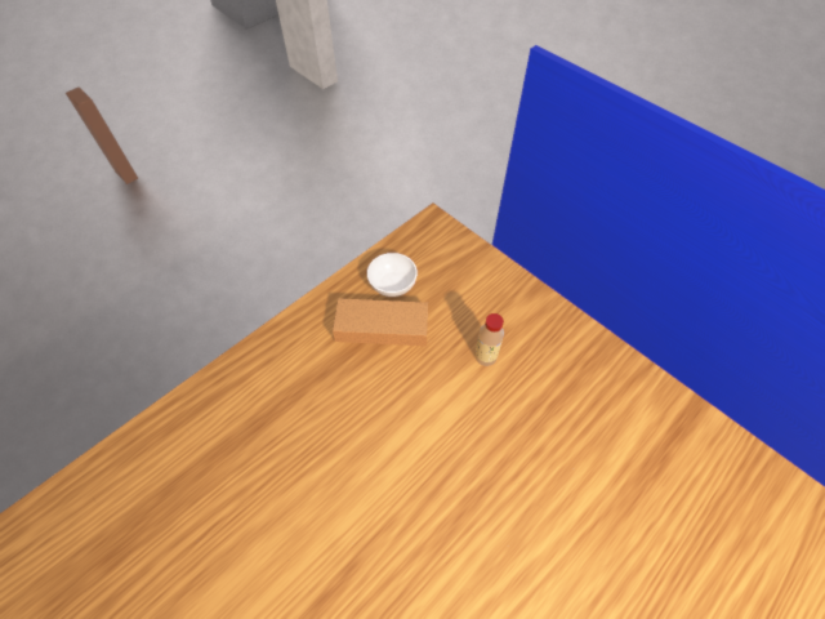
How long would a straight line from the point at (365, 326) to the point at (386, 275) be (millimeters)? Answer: 154 mm
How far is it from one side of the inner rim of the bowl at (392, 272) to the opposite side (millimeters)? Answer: 94 mm
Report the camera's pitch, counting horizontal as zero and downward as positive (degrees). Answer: 57°
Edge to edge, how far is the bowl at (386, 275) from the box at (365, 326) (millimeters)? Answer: 19 mm
